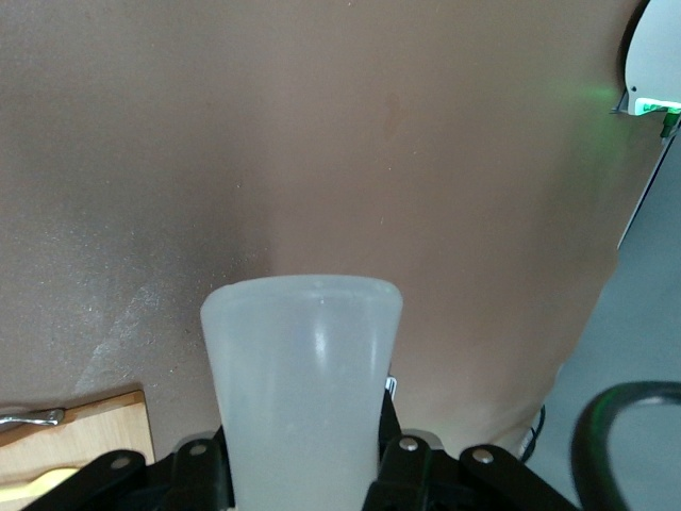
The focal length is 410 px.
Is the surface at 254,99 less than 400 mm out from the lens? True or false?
True
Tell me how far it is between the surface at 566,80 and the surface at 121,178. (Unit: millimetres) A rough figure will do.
Approximately 478 mm
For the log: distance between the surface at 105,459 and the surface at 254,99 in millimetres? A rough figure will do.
Approximately 265 mm
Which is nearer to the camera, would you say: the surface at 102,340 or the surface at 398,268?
The surface at 102,340
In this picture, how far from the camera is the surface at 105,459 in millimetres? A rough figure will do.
Approximately 106 mm
